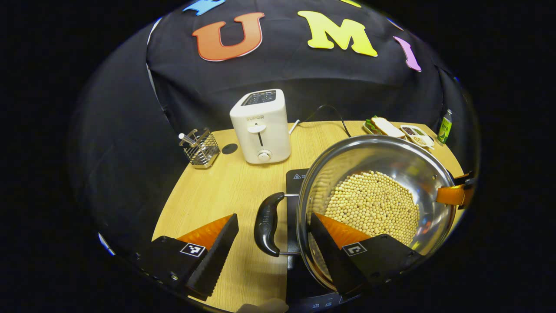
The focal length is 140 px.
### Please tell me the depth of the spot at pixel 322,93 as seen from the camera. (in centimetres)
Looks like 47.2 centimeters.

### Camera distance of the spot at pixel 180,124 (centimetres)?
It's roughly 53.7 centimeters from the lens.

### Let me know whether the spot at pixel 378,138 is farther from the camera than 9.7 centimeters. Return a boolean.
true

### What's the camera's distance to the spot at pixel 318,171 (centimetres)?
It's about 16.2 centimeters away.

